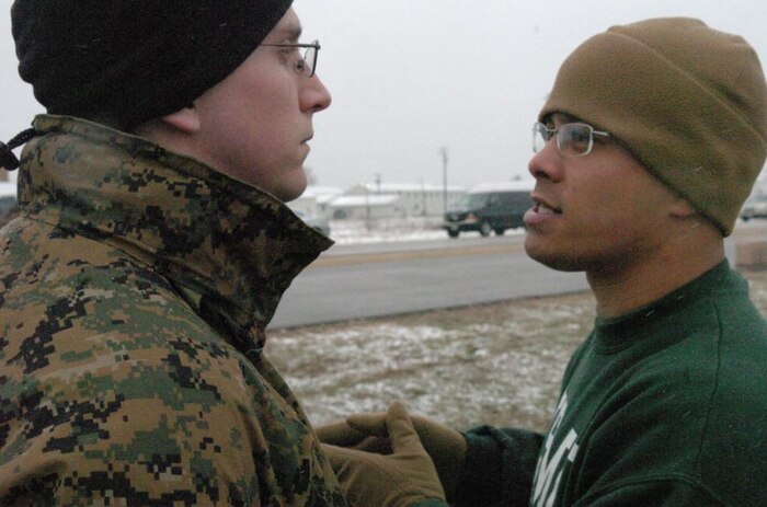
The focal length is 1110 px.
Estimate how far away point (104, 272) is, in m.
1.031
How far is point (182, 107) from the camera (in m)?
1.062
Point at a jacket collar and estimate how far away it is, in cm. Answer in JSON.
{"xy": [170, 218], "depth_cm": 104.6}
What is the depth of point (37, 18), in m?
1.055
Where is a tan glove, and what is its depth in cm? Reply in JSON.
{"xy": [430, 438], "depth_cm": 125.2}
